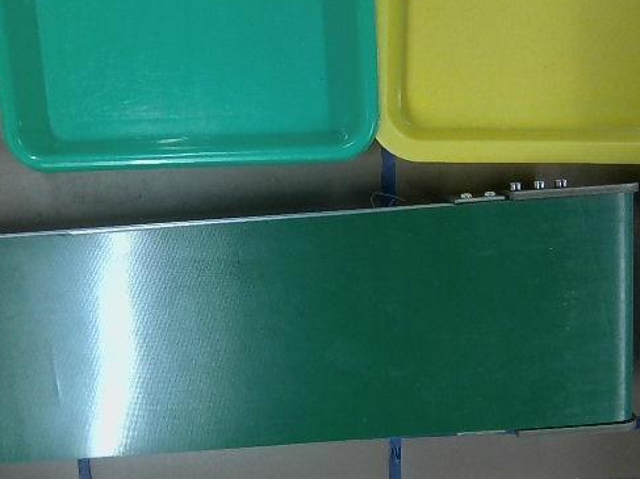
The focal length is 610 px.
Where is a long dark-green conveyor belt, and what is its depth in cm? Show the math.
Location: (443, 318)
Opposite edges: (284, 215), (299, 440)
Apparent size = sqrt((299 - 284)^2 + (440 - 215)^2) = 225 px
True size: about 15.0 cm
Depth = focal length * true size / apparent size = 610 * 15.0 / 225 = 40.7 cm
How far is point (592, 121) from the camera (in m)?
0.43
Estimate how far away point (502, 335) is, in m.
0.39
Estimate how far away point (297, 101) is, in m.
0.42
